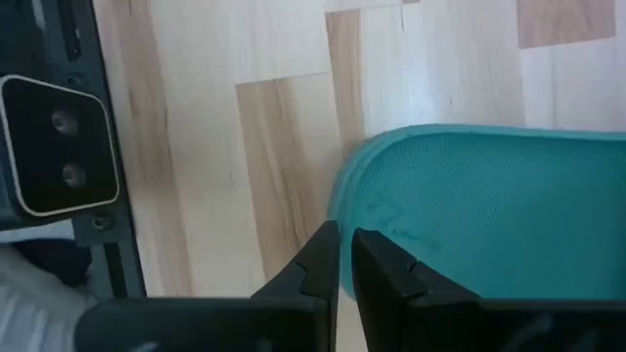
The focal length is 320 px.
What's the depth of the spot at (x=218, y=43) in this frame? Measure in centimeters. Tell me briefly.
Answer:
Estimated at 13.7 centimetres.
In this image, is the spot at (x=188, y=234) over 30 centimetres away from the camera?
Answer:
no
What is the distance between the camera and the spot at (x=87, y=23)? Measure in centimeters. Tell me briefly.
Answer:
13.2 centimetres from the camera.
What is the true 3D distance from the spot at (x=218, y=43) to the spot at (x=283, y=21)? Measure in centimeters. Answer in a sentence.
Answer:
I get 3.0 centimetres.
